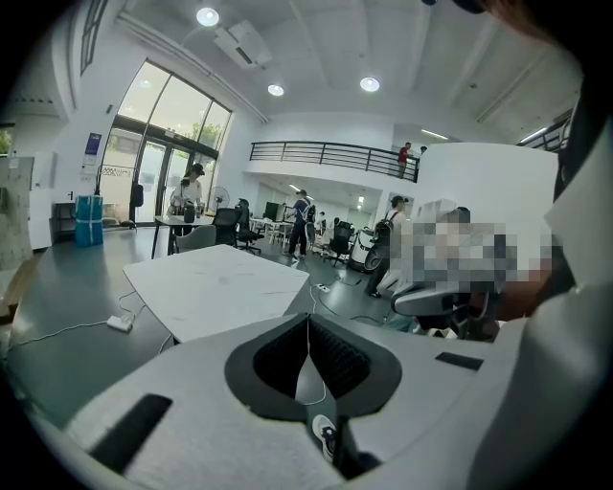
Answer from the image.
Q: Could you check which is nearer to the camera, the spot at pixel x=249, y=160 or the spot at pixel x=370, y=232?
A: spot at pixel x=370, y=232
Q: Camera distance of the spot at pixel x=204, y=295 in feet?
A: 1.5
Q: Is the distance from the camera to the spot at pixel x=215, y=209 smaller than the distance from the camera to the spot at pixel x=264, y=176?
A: Yes.
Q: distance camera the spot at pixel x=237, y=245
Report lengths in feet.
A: 7.8
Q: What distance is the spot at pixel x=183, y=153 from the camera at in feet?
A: 10.5
